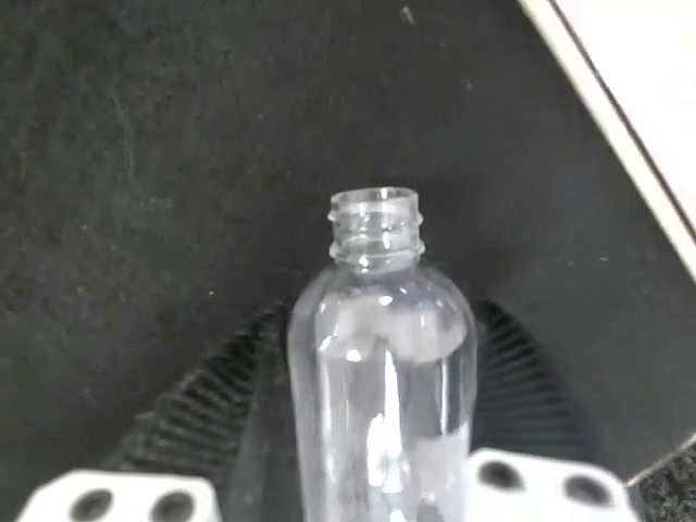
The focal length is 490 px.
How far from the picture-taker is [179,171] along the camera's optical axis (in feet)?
0.388

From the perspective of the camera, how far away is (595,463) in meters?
0.080

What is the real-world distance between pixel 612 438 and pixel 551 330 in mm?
44

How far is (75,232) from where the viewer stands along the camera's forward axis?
0.121 m

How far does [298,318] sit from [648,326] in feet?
0.325

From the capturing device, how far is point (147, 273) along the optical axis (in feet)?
0.412

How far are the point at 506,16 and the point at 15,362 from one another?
0.148 m

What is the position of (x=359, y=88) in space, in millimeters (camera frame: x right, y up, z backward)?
(4, 39, -115)

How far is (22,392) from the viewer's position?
132 millimetres

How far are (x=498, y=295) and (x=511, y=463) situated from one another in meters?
0.061

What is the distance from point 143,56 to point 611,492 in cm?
12.1

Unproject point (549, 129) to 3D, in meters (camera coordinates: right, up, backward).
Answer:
(0.051, 0.031, -0.121)

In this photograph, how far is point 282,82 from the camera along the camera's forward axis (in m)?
0.114

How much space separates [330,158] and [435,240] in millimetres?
35

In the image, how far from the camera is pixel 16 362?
0.129 meters

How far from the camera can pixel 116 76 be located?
0.363ft

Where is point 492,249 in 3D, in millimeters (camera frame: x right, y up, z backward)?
(39, 2, -130)

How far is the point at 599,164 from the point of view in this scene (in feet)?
0.406
